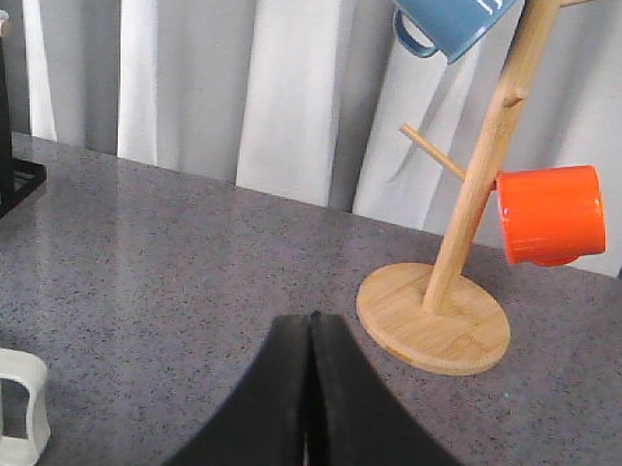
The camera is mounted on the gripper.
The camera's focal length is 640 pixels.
The distance from the camera to the spot at (302, 386) is 9.0 cm.
The spot at (292, 92) sits 63.5 cm from the camera.
The distance between the lens and the spot at (419, 445) is 7.4 cm.
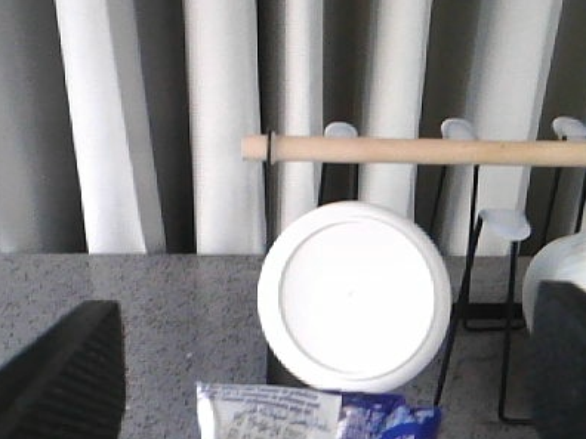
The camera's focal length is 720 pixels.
The distance from the camera to the spot at (549, 9) is 45.6 cm.
The spot at (153, 405) sits 46.4 cm from the camera.
The distance between the lens and the spot at (98, 136) is 52.5 cm.
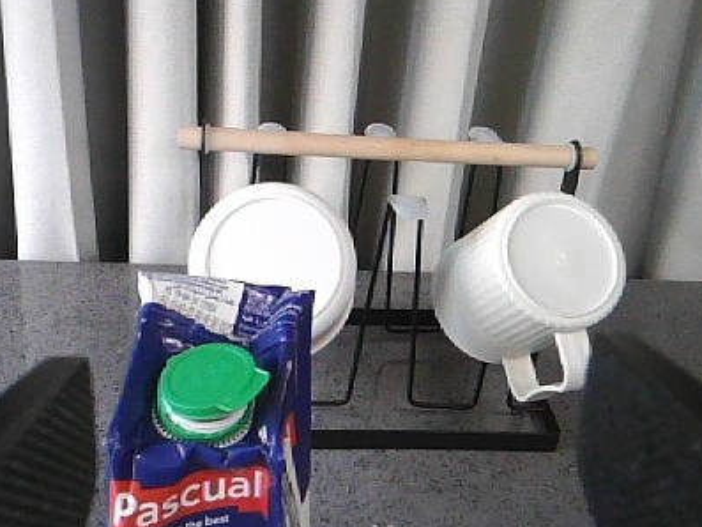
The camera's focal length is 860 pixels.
The distance from the camera to the spot at (305, 147) is 50.1 cm.
The spot at (619, 121) sits 65.0 cm from the camera.
The distance between the lens and the spot at (25, 218) is 66.4 cm.
